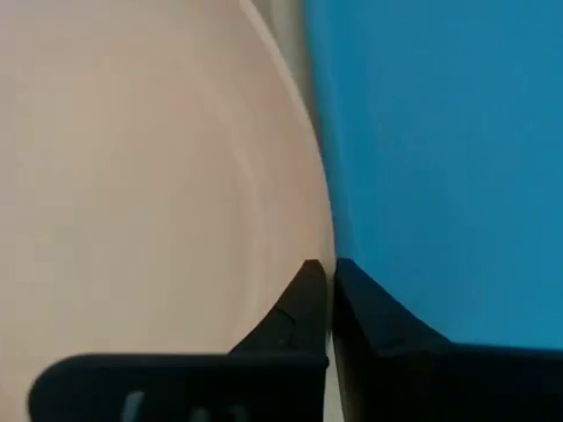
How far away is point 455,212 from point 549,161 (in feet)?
0.130

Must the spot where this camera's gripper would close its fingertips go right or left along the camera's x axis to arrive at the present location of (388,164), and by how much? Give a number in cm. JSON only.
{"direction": "right", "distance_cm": 3.3}

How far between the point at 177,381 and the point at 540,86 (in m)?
0.167

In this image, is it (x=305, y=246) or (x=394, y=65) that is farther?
(x=394, y=65)

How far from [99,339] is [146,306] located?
0.95 inches

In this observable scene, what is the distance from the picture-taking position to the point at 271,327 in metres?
0.067

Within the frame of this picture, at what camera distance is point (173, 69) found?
5.13 inches

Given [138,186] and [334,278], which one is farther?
[138,186]

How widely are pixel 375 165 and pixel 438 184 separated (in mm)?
26

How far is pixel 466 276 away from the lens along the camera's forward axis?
161 millimetres

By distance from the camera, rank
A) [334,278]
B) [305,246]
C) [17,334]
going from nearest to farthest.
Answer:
[334,278], [305,246], [17,334]

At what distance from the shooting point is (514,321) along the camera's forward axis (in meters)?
0.160

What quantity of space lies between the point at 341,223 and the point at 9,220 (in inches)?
5.16

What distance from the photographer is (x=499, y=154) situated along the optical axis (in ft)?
0.499

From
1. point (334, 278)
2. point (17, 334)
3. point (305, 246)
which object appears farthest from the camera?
point (17, 334)

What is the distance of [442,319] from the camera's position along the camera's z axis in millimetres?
165

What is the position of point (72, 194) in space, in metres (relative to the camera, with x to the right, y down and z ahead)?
(-0.077, -0.006, 0.142)

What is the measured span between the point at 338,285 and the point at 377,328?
21 millimetres

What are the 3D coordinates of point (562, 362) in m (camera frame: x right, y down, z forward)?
(0.027, 0.014, 0.036)

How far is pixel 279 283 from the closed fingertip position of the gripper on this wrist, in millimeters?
27

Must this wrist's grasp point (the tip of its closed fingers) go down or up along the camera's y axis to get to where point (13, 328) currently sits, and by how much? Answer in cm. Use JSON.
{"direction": "down", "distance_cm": 2.7}

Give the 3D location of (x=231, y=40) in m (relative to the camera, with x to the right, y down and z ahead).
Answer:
(-0.016, -0.056, 0.127)

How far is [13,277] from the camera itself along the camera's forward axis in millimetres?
149

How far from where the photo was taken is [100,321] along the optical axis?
145mm

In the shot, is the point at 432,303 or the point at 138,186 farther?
the point at 432,303

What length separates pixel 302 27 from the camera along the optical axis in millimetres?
152

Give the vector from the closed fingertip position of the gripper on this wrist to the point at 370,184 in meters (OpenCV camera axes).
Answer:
(0.026, -0.031, 0.053)
